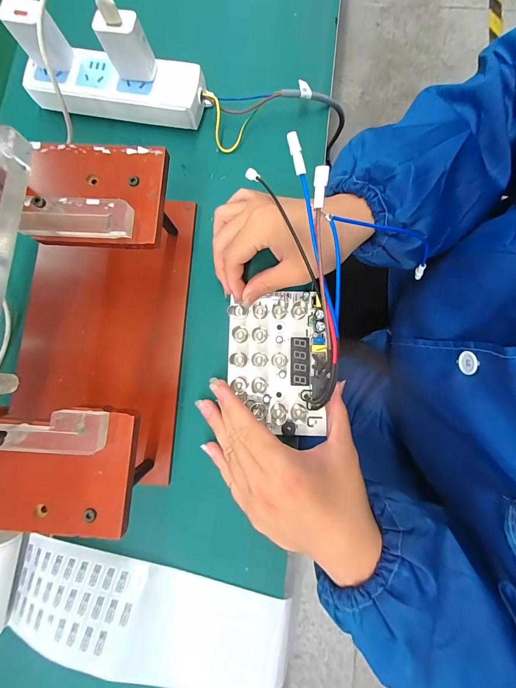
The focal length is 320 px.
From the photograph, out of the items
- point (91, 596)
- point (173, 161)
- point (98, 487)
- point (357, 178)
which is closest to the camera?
point (98, 487)

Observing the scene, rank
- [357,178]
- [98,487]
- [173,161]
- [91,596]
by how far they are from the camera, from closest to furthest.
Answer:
[98,487] < [357,178] < [91,596] < [173,161]

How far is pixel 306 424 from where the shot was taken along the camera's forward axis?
29.3 centimetres

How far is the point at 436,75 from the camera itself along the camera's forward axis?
995 millimetres

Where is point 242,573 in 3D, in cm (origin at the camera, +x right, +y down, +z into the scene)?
(-1.2, 18.6, 29.4)

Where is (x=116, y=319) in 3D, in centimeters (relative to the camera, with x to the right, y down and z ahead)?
(-12.9, -2.5, 29.7)

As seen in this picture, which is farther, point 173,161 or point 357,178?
point 173,161

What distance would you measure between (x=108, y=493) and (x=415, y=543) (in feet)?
0.678

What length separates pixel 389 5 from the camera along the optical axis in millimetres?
1020

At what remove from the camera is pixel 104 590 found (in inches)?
11.00

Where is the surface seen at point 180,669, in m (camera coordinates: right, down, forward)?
(-0.057, 0.234, 0.271)

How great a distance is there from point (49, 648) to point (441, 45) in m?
1.683

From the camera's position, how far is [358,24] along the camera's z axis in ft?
3.332

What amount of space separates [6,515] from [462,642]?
306mm

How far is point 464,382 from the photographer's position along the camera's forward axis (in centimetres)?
28.5

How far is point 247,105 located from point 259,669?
489 millimetres

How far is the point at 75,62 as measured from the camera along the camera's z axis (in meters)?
0.281

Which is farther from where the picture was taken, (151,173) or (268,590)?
(268,590)

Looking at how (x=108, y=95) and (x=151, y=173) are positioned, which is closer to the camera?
(x=151, y=173)

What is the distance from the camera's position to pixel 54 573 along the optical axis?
0.284 metres

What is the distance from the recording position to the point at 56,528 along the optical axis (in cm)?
20.7

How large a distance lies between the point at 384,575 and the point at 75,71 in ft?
1.619

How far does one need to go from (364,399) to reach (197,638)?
0.935 feet
